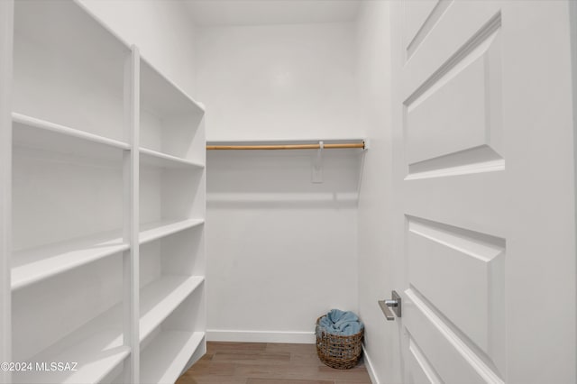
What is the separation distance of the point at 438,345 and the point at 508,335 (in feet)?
0.80

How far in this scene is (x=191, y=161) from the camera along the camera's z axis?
1719 millimetres

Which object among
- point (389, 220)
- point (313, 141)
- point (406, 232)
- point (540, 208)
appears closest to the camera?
point (540, 208)

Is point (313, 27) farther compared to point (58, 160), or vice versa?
point (313, 27)

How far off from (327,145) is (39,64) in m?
1.66

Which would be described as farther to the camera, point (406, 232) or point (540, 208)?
point (406, 232)

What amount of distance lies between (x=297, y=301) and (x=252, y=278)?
1.35 ft

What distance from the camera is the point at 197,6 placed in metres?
2.28

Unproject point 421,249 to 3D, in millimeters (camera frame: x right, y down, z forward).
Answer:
(322, 139, 746)

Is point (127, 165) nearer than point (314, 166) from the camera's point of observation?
Yes

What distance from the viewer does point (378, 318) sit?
71.5 inches

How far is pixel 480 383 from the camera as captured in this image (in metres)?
0.49

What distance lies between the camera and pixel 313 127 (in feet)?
8.24

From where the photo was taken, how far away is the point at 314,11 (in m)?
2.33

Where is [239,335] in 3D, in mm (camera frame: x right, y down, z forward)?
(-396, 1159, 2480)

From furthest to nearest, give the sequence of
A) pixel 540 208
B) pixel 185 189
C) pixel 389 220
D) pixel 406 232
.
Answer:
1. pixel 185 189
2. pixel 389 220
3. pixel 406 232
4. pixel 540 208

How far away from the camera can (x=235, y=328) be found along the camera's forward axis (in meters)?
2.50

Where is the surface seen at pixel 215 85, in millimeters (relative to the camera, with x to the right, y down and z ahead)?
(-602, -886, 2553)

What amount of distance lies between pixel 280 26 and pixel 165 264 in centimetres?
203

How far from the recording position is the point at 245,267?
2523mm

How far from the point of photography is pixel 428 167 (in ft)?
2.31

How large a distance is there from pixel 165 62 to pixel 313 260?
1790 mm

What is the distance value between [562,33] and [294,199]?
220cm
